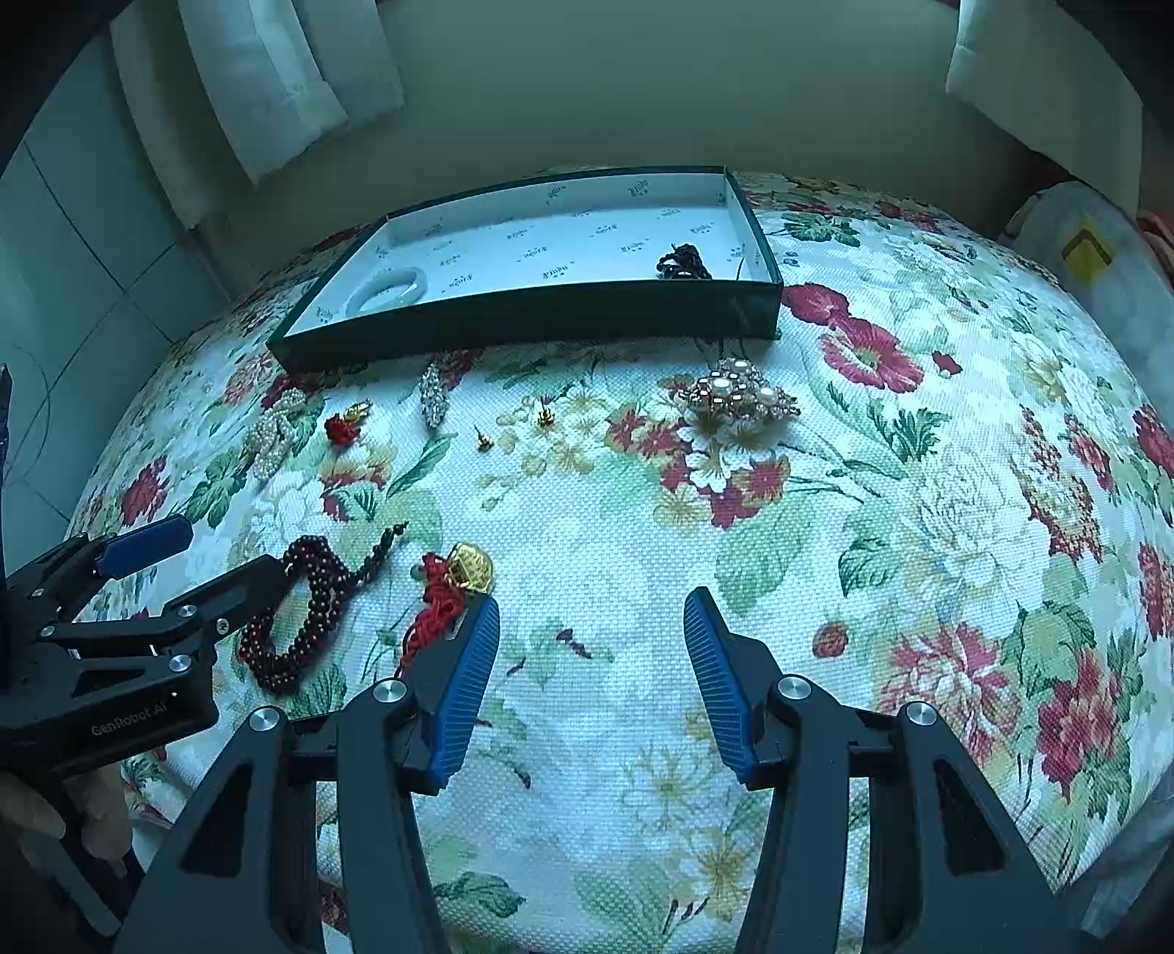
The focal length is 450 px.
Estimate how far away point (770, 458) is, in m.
0.176
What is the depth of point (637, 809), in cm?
11.2
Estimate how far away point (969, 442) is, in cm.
16.3
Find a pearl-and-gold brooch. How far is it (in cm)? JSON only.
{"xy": [738, 401], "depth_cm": 17.5}
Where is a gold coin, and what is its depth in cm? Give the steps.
Location: (463, 573)
Endpoints: (449, 568), (494, 568)
Span in the image = 494 - 449 = 45 px
Real span ≈ 1.7 cm
Depth = focal length · real span / span in the image = 450 · 1.7 / 45 = 17.0 cm
